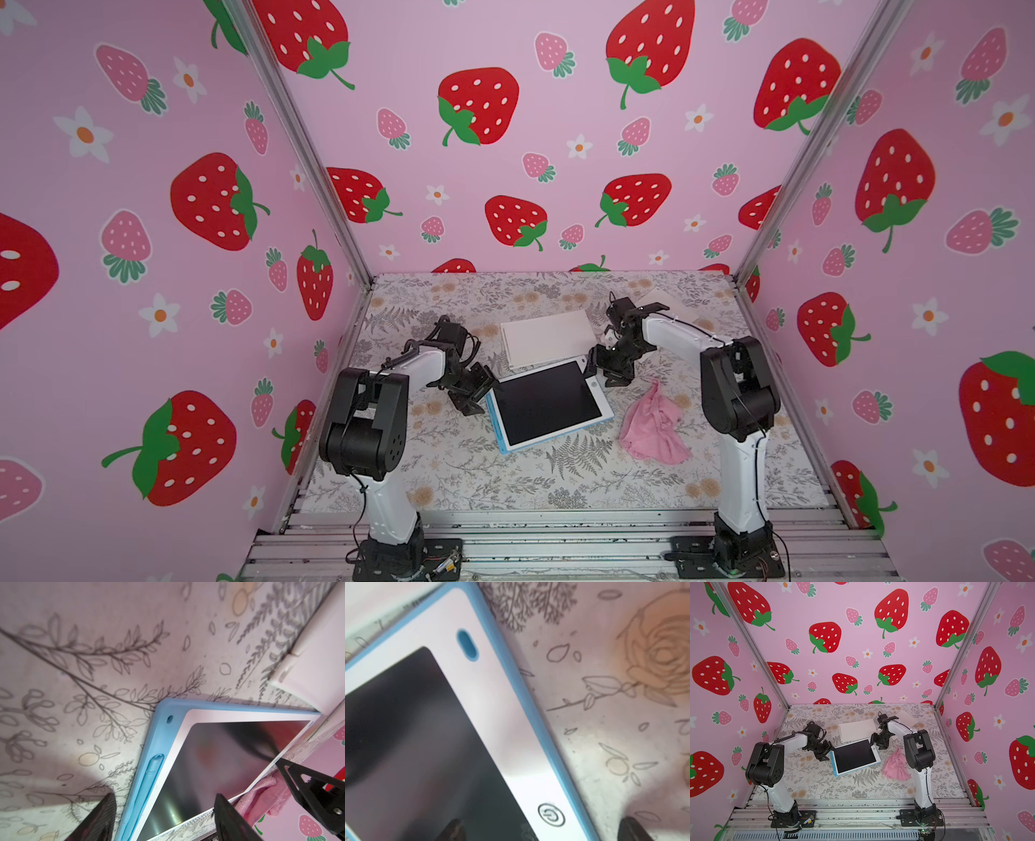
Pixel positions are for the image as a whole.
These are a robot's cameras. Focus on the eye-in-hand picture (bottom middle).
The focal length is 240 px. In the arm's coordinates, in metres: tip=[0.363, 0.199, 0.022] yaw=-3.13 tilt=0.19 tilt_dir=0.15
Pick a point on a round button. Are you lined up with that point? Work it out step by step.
Round button: pixel (551, 815)
Spot straight below the gripper: (547, 814)
Offset right in the picture ~ 0.002 m
Offset up in the picture ~ 0.000 m
Picture right, in the arm's axes = (cos(yaw), sin(yaw)) = (cos(-3.13), sin(-3.13)) = (-1.000, -0.012)
Picture up, in the arm's axes = (-sin(yaw), cos(yaw)) = (0.012, -1.000)
Move = offset right * picture right + offset up * picture up = 0.002 * (-1.000, -0.012) + 0.000 * (0.012, -1.000) = (-0.002, 0.000) m
New position = tip + move = (0.363, 0.199) + (-0.002, 0.000) = (0.361, 0.199) m
Length of the move = sqrt((-0.002)**2 + 0.000**2) = 0.002 m
Lined up (within 0.02 m)? 0.002 < 0.02, so yes
